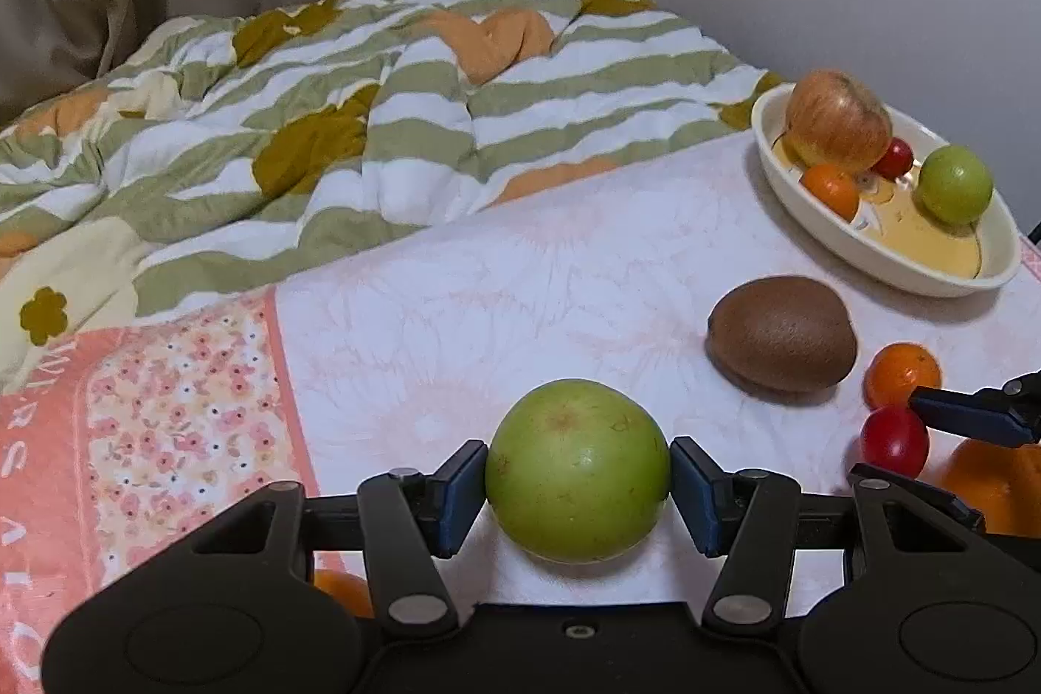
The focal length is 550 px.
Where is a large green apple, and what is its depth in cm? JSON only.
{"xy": [578, 463], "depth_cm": 13.2}
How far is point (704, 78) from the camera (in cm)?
77.1
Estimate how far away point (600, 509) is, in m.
0.131
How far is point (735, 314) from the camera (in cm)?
21.3
